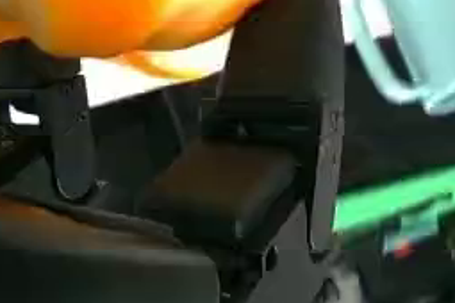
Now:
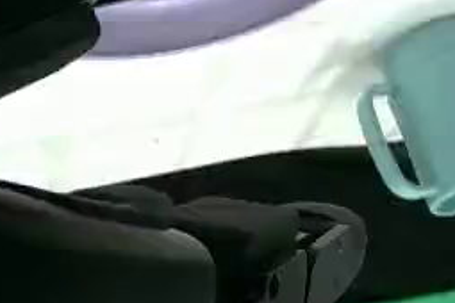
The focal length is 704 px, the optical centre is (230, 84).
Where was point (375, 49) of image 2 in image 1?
out of view
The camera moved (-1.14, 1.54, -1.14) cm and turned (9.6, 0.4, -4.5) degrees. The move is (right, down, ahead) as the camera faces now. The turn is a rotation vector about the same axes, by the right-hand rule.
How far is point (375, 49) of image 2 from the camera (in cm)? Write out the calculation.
In image 1: out of view, so can't triangulate
Depth by eye ≈ 41.2 cm
